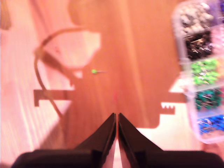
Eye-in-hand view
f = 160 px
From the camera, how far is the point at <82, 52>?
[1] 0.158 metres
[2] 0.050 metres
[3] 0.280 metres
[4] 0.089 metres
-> 1
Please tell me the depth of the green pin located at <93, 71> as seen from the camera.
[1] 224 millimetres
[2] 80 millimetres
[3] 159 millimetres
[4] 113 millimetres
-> 3
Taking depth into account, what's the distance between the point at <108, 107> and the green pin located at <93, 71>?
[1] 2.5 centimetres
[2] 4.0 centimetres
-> 2
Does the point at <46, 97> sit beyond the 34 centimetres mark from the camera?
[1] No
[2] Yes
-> 1
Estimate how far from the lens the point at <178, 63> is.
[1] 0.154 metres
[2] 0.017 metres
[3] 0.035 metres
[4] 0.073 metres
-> 1
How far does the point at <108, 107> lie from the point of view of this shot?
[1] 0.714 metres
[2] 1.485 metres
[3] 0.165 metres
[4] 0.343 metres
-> 3
